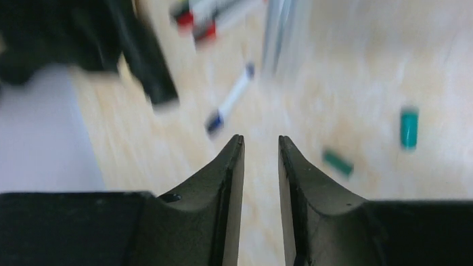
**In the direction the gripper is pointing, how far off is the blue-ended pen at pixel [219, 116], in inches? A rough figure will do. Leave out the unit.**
5

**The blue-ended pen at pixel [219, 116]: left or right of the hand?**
left

